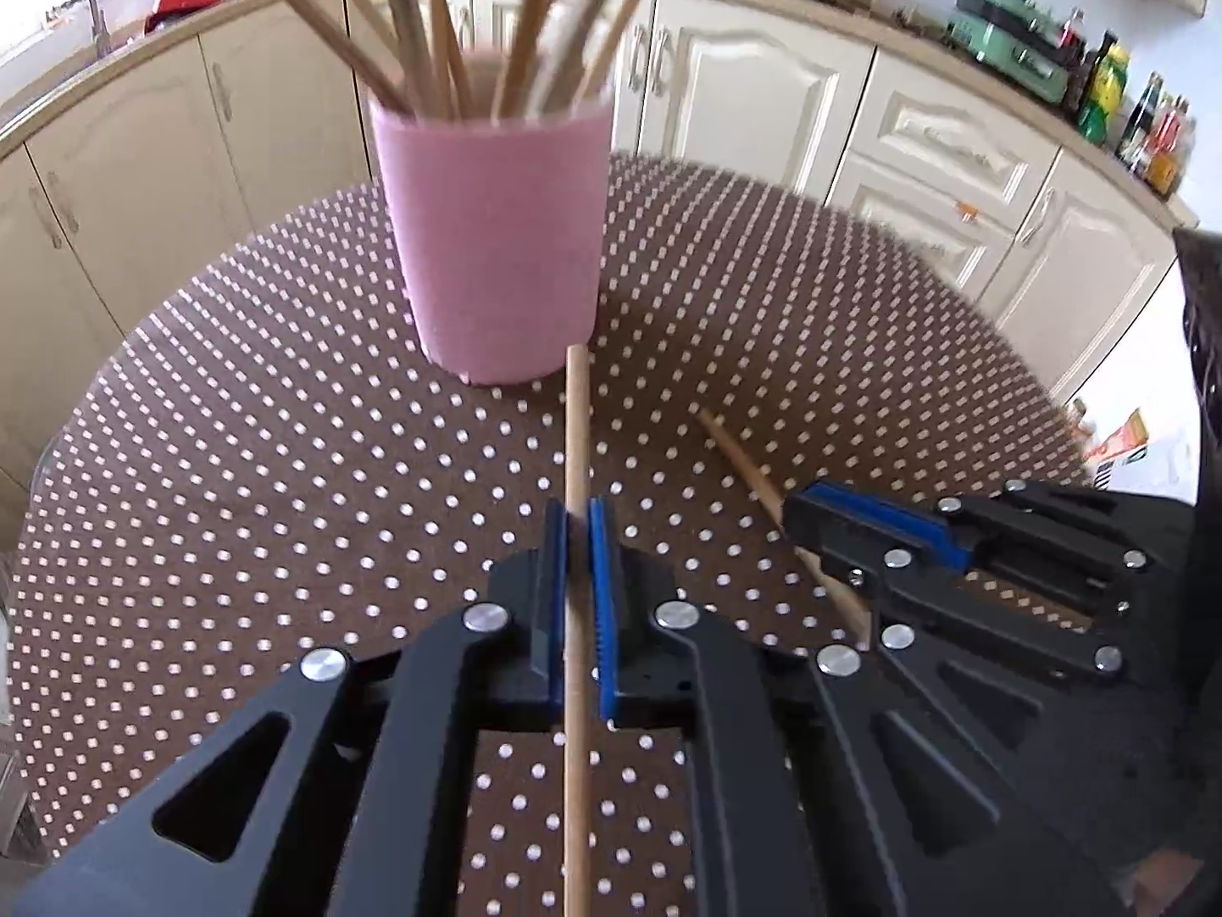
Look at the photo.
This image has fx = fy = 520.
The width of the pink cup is 7.2 centimetres.
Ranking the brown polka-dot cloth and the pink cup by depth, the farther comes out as the brown polka-dot cloth.
